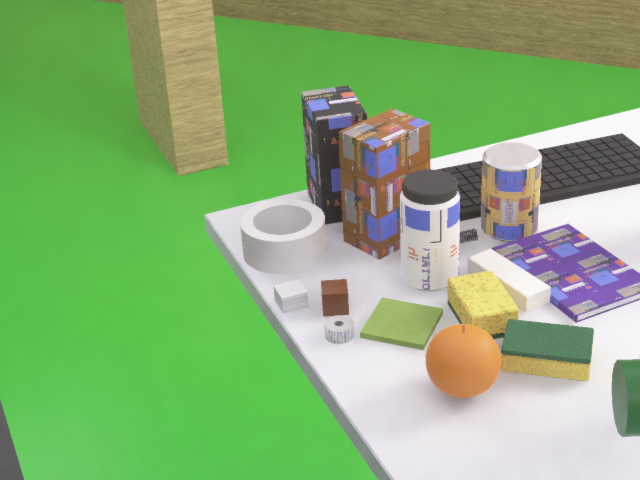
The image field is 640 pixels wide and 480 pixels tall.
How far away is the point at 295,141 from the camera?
3910 mm

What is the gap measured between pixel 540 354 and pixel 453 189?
0.735 feet

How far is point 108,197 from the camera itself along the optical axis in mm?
3629

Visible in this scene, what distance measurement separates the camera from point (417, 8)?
4578 mm

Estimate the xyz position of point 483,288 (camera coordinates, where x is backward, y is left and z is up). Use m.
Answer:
(-1.322, -0.188, -0.056)

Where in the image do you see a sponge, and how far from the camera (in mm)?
(481, 302), 1298 mm

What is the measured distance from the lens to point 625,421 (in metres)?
0.959

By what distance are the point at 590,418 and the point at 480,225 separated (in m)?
0.404

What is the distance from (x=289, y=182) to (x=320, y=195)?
7.032 ft

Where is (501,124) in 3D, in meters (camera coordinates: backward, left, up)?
(-3.945, -0.624, 0.397)

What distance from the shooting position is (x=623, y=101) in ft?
13.312

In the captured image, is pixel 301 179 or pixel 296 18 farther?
pixel 296 18

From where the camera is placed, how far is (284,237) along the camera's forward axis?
4.659 feet

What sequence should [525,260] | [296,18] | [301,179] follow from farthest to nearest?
1. [296,18]
2. [301,179]
3. [525,260]

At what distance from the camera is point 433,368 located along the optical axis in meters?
1.186

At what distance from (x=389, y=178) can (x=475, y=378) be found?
0.331 meters

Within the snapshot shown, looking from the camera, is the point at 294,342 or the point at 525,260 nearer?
the point at 294,342

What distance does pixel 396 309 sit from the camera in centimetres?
134.5
